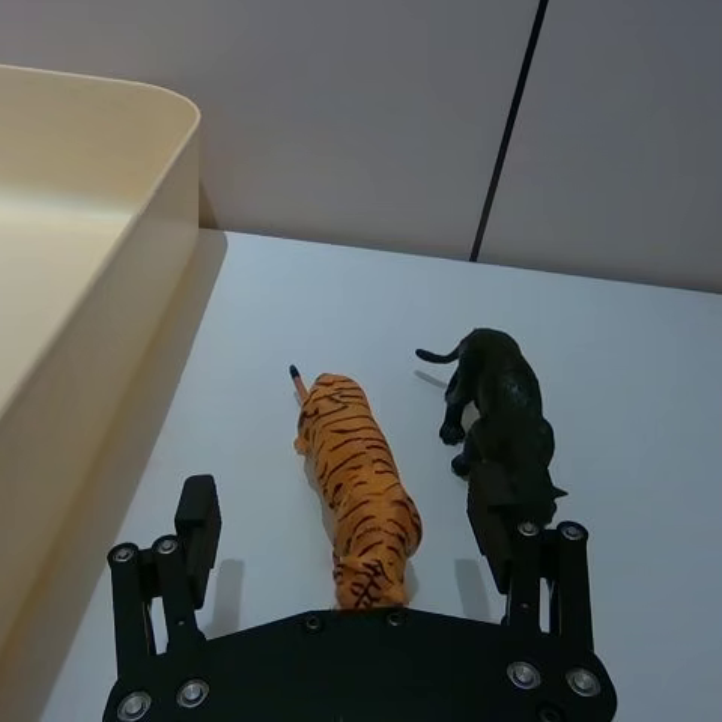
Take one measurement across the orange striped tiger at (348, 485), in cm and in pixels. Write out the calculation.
Actual span ≈ 2.6 cm
Opposite edges: (320, 493), (399, 472)
Span in pixels = sqrt((399 - 320)^2 + (493 - 472)^2) = 82 px
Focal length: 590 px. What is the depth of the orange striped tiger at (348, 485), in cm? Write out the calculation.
Depth = focal length * actual span / span in pixels = 590 * 2.6 / 82 = 18.7 cm
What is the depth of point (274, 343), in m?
0.289
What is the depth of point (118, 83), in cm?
31.8
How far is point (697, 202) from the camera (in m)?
0.352
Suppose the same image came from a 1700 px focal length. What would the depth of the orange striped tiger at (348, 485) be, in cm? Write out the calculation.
Depth = focal length * actual span / span in pixels = 1700 * 2.6 / 82 = 53.9 cm
